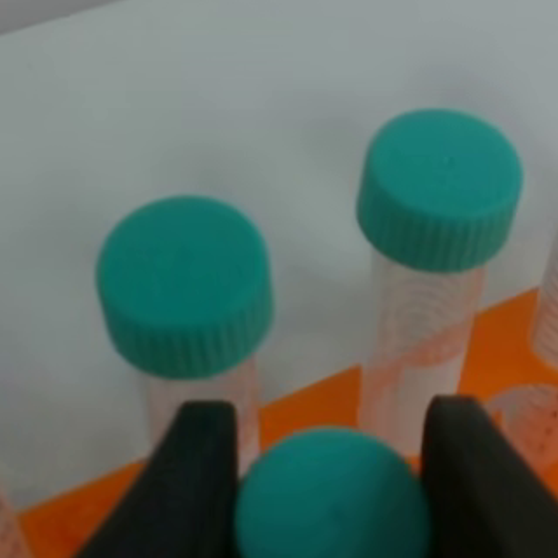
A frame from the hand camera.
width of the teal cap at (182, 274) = 2 centimeters
